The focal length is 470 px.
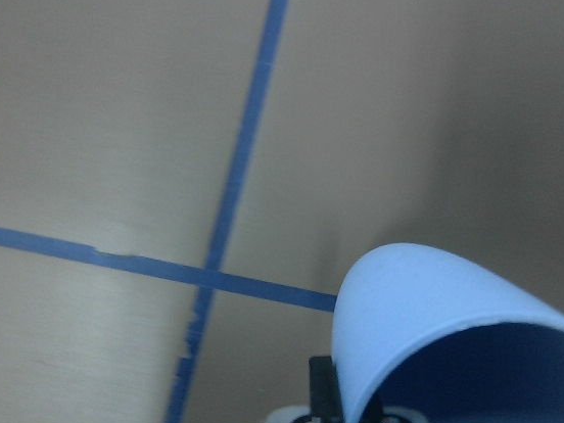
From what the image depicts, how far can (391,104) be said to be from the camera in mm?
264

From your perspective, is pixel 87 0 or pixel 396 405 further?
pixel 87 0

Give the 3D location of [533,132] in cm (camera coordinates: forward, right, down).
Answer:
(26.6, 14.4, -4.5)

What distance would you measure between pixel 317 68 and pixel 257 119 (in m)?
0.043

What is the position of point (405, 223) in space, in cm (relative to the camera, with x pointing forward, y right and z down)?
(26.7, 7.0, 0.7)

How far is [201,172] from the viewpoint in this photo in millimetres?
264

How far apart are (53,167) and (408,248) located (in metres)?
0.192

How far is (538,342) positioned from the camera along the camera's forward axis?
160 mm

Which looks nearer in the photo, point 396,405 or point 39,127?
point 396,405

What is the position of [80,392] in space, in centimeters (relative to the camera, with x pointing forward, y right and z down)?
(26.7, -11.2, 10.1)

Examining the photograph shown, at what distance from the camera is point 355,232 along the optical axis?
0.267 m

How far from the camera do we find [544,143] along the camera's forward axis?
267mm

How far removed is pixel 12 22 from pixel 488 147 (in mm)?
269

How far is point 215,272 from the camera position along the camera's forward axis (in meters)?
0.266

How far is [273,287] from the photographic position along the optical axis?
0.266 meters

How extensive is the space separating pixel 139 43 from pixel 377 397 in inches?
8.63

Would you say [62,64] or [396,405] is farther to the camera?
[62,64]

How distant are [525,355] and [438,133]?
0.138 metres

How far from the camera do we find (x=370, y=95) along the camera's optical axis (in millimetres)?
264

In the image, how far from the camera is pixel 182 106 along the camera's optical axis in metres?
0.262

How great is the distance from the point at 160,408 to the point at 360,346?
169 millimetres
